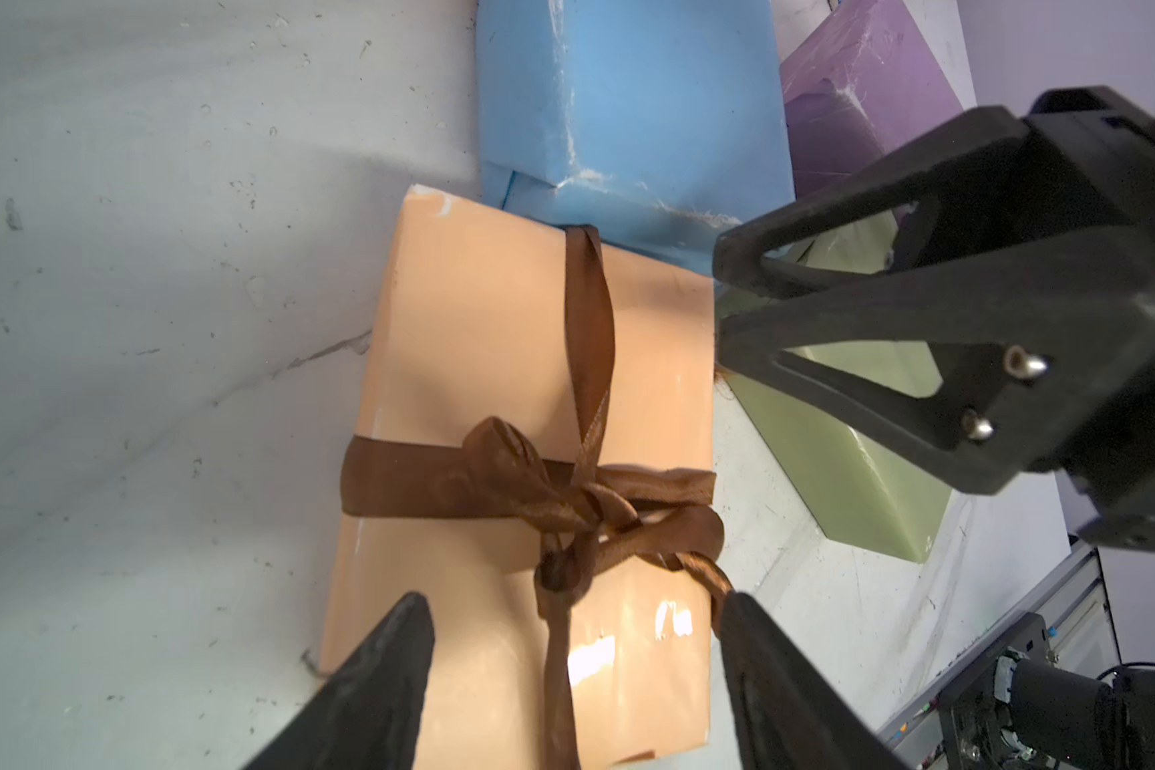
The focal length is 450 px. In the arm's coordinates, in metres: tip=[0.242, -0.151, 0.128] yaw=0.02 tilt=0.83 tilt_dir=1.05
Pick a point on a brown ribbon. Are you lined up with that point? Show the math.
Brown ribbon: pixel (584, 504)
Spot straight below the gripper: (533, 588)
Offset right in the picture ≈ 0.015 m
Offset up in the picture ≈ 0.020 m
Picture right, in the arm's axes = (cos(yaw), sin(yaw)) = (cos(0.02), sin(0.02)) = (1.000, 0.020)
Picture up, in the arm's axes = (-sin(yaw), cos(yaw)) = (-0.020, 1.000)
Move = offset right × picture right + offset up × picture up = 0.015 × (1.000, 0.020) + 0.020 × (-0.020, 1.000) = (0.015, 0.020) m
Goal = tip + move = (0.242, -0.151) + (0.015, 0.020) = (0.257, -0.131) m
Length of the move = √(0.015² + 0.020²) = 0.025 m
Lined up (within 0.02 m)? 0.025 ≥ 0.02, so no
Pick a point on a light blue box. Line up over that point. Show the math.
Light blue box: pixel (632, 122)
Spot straight below the gripper: (533, 588)
Offset right in the picture ≈ 0.036 m
Offset up in the picture ≈ 0.146 m
Picture right, in the arm's axes = (cos(yaw), sin(yaw)) = (cos(0.02), sin(0.02)) = (1.000, 0.020)
Picture up, in the arm's axes = (-sin(yaw), cos(yaw)) = (-0.020, 1.000)
Move = offset right × picture right + offset up × picture up = 0.036 × (1.000, 0.020) + 0.146 × (-0.020, 1.000) = (0.033, 0.147) m
Goal = tip + move = (0.242, -0.151) + (0.033, 0.147) = (0.275, -0.004) m
Length of the move = √(0.033² + 0.147²) = 0.151 m
Lined up before moving (within 0.02 m)? 0.151 ≥ 0.02, so no
